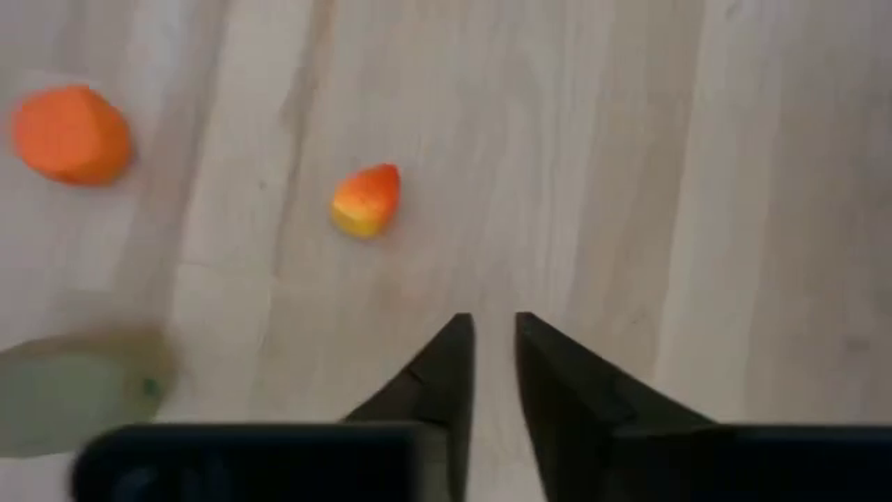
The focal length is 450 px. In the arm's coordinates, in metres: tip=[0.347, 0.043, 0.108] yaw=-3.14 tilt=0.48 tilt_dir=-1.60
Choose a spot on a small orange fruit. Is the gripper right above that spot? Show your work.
Small orange fruit: pixel (70, 127)
Where the gripper would land: (467, 317)
Error right in the image ≈ -0.167 m
Error up in the image ≈ 0.078 m
Image right, in the arm's axes = (cos(yaw), sin(yaw)) = (cos(-3.14), sin(-3.14)) = (-1.000, -0.002)
Image up, in the arm's axes = (-sin(yaw), cos(yaw)) = (0.002, -1.000)
Move = error right · image right + error up · image up = -0.167 · (-1.000, -0.002) + 0.078 · (0.002, -1.000) = (0.167, -0.078) m
Goal = tip + move = (0.347, 0.043) + (0.167, -0.078) = (0.514, -0.035) m
Length of the move = √(0.167² + (-0.078)²) = 0.184 m
Lined up (within 0.02 m)? 0.184 ≥ 0.02, so no
